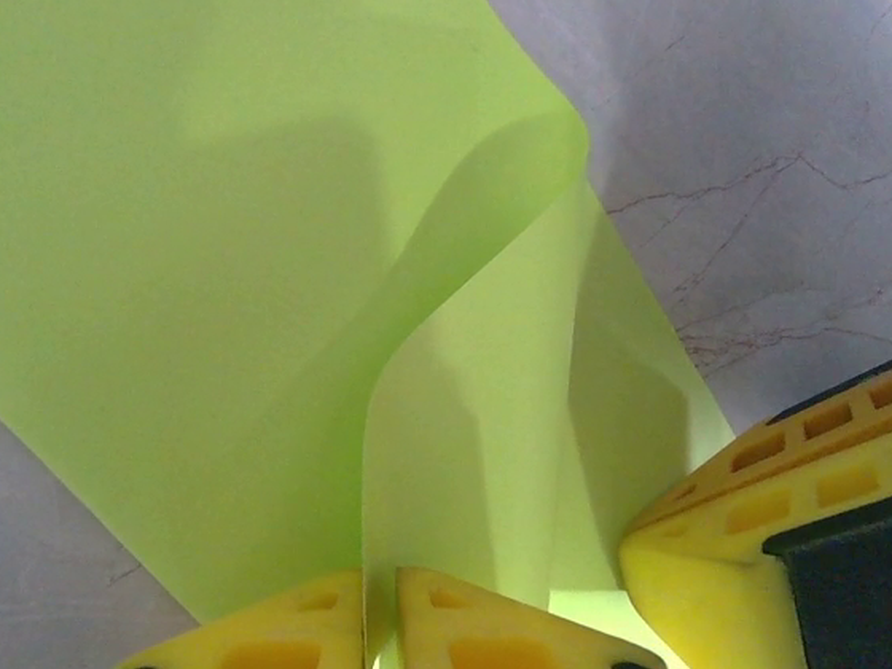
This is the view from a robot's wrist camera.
Does the curled sheet at x=265, y=247 lie closer than 3 in to the tips of the claw? Write 1 for yes and 0 for no.
Answer: 1
